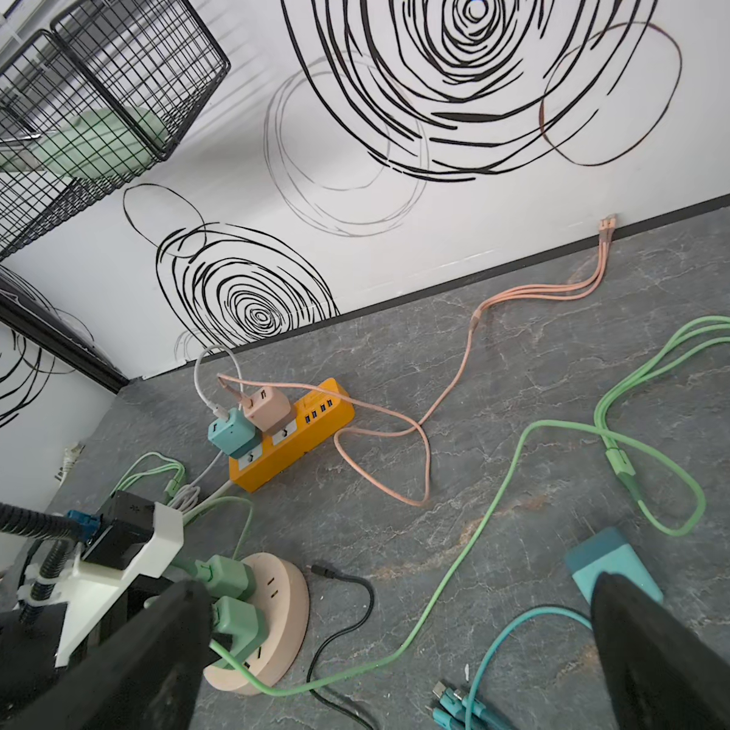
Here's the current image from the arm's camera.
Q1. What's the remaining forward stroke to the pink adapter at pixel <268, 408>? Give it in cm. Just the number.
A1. 32.5

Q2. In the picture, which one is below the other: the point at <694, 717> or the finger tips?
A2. the point at <694, 717>

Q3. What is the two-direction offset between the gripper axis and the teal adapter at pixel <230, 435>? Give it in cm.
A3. left 18.6 / down 19.1

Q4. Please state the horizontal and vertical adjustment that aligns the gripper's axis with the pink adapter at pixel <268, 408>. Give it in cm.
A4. left 14.1 / down 16.1

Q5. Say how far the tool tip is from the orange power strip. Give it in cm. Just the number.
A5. 39.4

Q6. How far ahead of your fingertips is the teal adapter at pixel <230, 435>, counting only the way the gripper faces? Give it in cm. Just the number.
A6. 31.8

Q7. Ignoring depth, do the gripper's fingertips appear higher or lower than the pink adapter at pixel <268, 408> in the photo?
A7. lower

